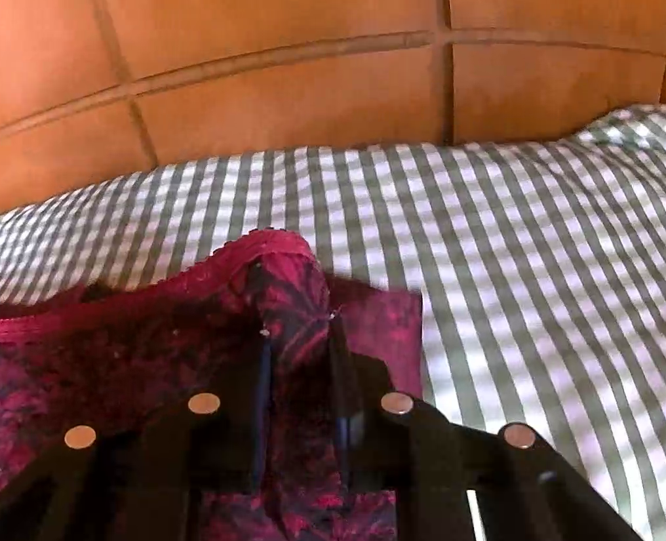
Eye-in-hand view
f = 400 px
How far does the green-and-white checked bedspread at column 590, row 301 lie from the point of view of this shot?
About 296 millimeters.

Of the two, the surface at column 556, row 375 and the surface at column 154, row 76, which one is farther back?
The surface at column 154, row 76.

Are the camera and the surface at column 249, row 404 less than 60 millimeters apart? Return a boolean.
False

